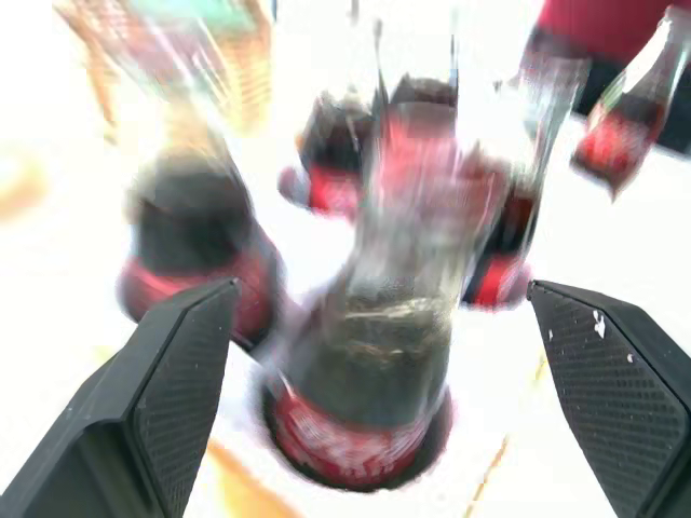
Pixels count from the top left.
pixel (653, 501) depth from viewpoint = 6.5 centimetres
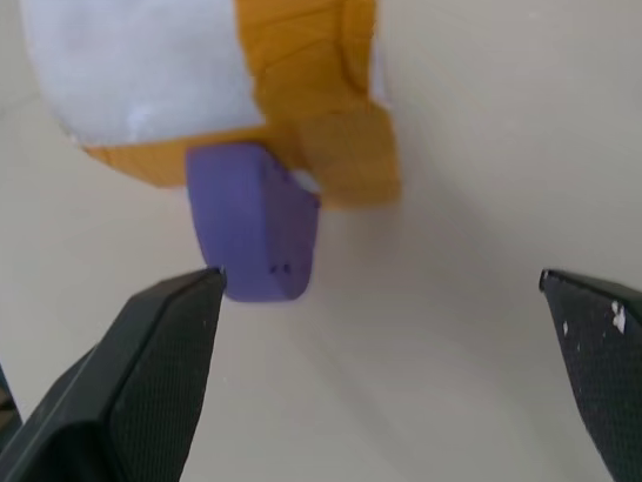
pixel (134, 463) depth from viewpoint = 6.2 centimetres
